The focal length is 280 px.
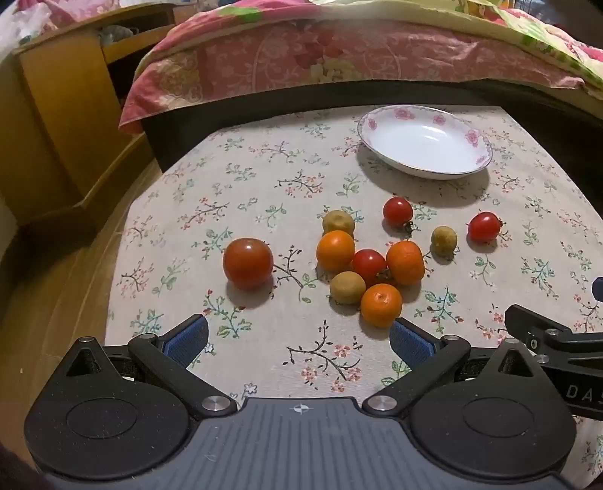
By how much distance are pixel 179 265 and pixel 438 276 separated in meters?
0.23

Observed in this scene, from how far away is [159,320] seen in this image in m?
0.22

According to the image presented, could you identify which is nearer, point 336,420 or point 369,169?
point 336,420

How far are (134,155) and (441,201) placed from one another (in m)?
0.96

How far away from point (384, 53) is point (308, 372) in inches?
18.10

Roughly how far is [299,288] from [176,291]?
11.0 cm

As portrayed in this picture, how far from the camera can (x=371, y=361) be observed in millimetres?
183

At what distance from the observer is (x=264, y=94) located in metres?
0.40

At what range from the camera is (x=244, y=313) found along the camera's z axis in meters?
0.22

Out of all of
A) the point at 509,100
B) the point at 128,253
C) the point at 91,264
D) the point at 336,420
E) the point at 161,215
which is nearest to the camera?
the point at 336,420

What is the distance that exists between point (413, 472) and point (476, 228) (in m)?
0.24

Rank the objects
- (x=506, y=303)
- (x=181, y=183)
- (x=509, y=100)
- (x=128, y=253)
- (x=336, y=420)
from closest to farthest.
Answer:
(x=336, y=420)
(x=506, y=303)
(x=128, y=253)
(x=181, y=183)
(x=509, y=100)

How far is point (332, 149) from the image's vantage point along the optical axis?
0.35 metres

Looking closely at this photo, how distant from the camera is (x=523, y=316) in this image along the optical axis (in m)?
0.11

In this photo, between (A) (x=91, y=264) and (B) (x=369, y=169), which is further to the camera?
(A) (x=91, y=264)

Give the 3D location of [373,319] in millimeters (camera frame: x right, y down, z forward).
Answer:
(51, 46, 190)

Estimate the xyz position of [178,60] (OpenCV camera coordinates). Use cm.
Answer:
(-20.3, -32.1, 35.3)

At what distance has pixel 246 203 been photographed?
0.984 ft

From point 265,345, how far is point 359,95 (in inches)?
16.16

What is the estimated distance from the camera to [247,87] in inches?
15.36

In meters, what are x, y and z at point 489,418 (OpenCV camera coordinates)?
(0.042, 0.036, 0.044)

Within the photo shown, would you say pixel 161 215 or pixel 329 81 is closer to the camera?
pixel 161 215

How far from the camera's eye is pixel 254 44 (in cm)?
35.1
